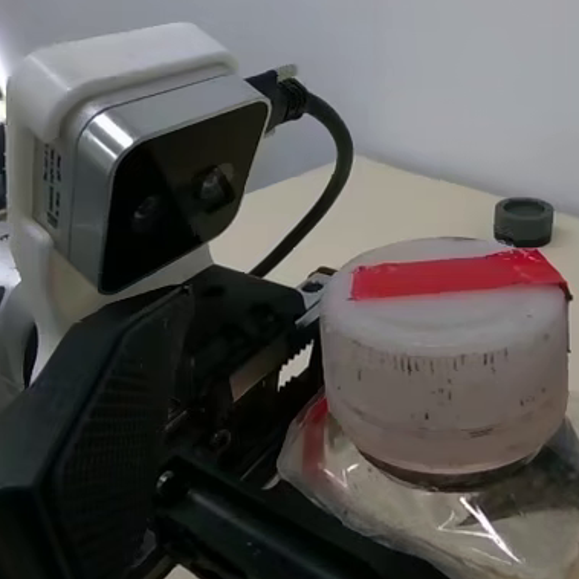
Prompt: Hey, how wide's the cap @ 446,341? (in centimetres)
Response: Somewhere near 3.7 cm.

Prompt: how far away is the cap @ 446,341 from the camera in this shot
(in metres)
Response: Its depth is about 0.082 m.

